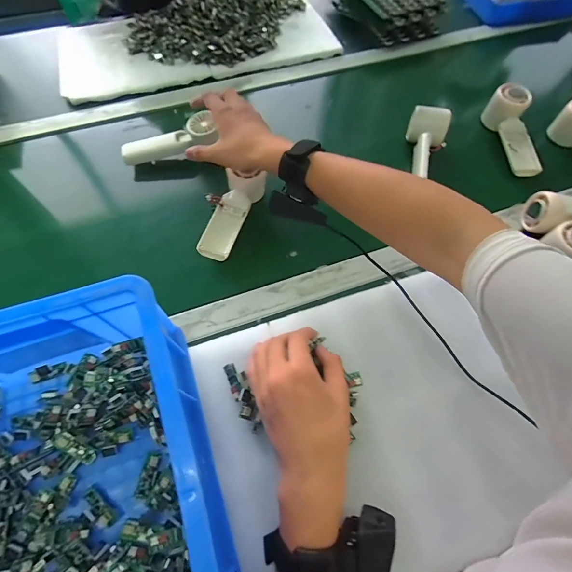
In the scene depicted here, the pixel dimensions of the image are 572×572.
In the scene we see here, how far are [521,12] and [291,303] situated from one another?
3.135 feet

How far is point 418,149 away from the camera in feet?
1.742

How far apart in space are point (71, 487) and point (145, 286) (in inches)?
8.14

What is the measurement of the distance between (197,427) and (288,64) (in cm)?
68.8

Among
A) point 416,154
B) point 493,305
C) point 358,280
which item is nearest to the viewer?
point 493,305

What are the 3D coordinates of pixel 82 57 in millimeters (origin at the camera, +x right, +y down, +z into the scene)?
(-403, -453, 651)

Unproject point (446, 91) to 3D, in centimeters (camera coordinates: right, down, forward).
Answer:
(52.4, -63.6, 107.2)

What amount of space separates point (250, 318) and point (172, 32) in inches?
23.95

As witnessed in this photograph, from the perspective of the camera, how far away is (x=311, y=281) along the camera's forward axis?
44.5 cm

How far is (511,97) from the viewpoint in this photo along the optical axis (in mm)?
560

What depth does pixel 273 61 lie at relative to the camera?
2.159 feet

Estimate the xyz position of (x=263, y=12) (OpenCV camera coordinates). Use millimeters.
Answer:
(-47, -562, 674)

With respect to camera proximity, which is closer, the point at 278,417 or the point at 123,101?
the point at 278,417

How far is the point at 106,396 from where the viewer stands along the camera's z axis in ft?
1.064

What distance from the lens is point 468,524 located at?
1.011 feet

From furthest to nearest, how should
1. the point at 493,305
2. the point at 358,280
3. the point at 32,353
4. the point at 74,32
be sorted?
the point at 74,32 → the point at 358,280 → the point at 32,353 → the point at 493,305

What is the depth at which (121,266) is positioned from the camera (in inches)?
19.27

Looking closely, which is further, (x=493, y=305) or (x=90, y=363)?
(x=90, y=363)

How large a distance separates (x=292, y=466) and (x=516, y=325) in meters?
0.204

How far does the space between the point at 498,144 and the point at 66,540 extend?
0.785 metres

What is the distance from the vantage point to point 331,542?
246 mm

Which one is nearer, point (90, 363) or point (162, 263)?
point (90, 363)

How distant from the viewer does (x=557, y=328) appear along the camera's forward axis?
0.225m
